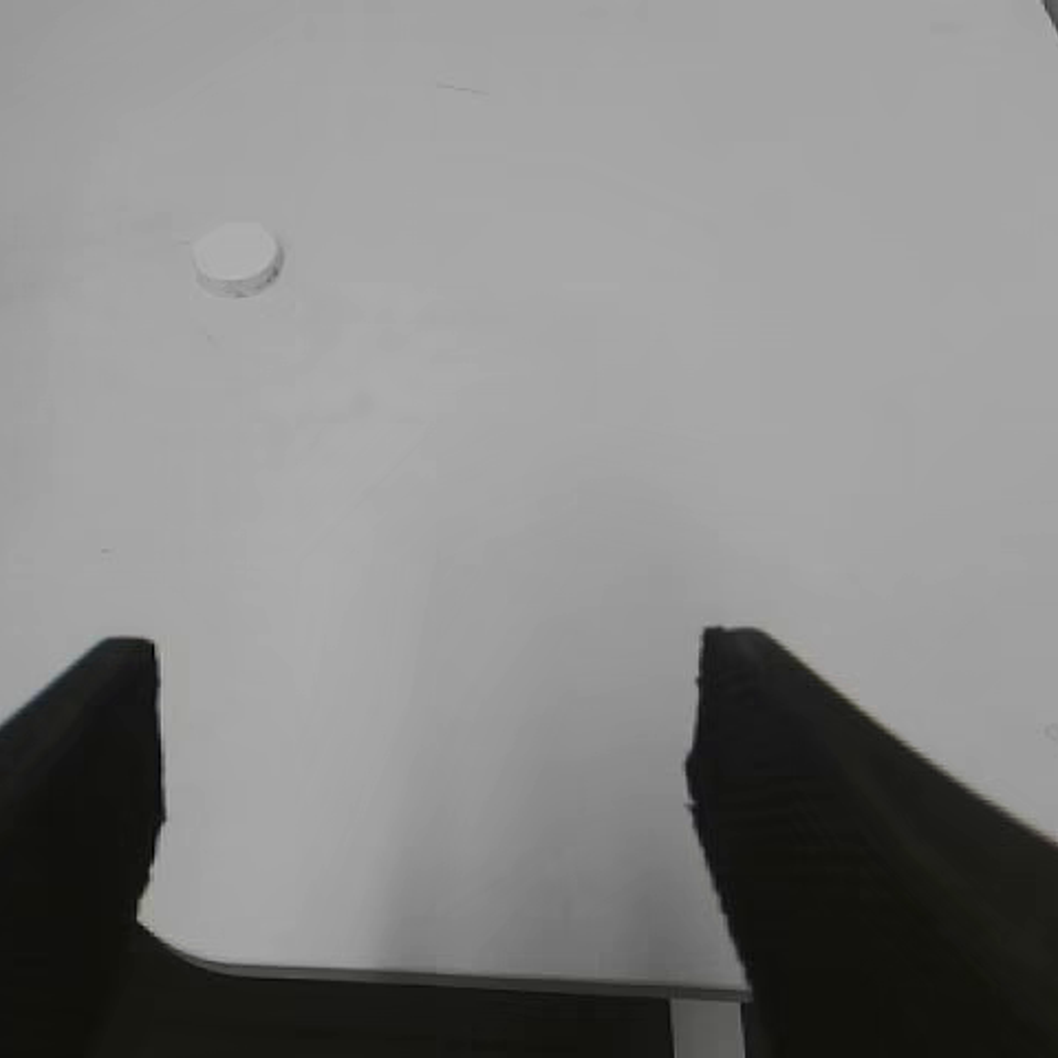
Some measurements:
Input: Is the white cap at (239,258) less wide than 2 centimetres?
Output: No.
Input: Considering only horizontal position, should the white cap at (239,258) be moved right or left to be centred in the frame?
Output: Right.
